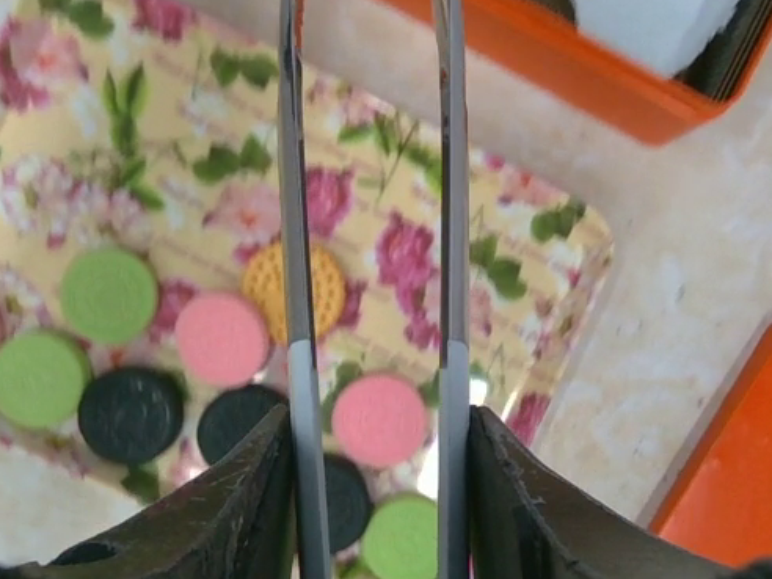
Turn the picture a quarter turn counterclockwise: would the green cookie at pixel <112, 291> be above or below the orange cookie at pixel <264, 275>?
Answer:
Below.
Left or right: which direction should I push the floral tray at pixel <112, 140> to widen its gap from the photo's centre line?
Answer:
Left.
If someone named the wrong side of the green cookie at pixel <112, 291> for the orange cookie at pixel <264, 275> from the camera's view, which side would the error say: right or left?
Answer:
Left.
